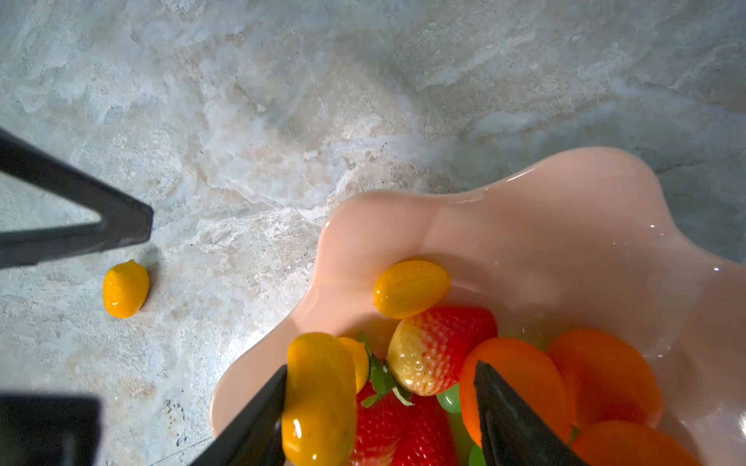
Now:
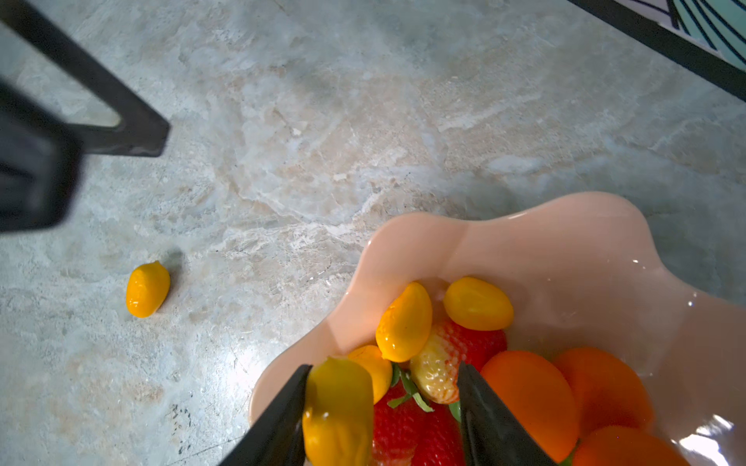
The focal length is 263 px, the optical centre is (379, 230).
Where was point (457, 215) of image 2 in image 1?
[439, 187]
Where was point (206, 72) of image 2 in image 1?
[161, 50]
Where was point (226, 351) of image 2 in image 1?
[210, 346]
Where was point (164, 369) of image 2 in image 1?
[154, 366]
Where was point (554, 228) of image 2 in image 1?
[544, 195]
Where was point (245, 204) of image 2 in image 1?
[215, 193]
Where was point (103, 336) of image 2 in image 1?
[94, 337]
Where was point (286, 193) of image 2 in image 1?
[256, 177]
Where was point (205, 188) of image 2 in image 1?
[173, 180]
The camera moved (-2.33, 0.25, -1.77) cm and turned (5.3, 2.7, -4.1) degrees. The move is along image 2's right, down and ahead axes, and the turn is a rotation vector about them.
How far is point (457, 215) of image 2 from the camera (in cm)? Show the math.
In image 1: (439, 187)
Lens distortion: small
Without the rotation = (439, 187) rotated by (-5.3, -2.7, 4.1) degrees = (428, 216)
Shift in x = 428 - 457 = -29 px
Pixels from centre = 428 - 379 = 49 px
Depth = (focal length * move right - pixels from centre * move ahead) / shift = (263 * (-2.33) - 49 * (-1.77)) / (-29) = (-612.79 - (-86.73)) / (-29) = -526.06 / (-29) = 18.1 cm
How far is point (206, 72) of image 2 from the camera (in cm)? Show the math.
In image 1: (161, 50)
Lens distortion: small, but non-square pixels can throw off triangulation
Estimated depth: about 23.5 cm
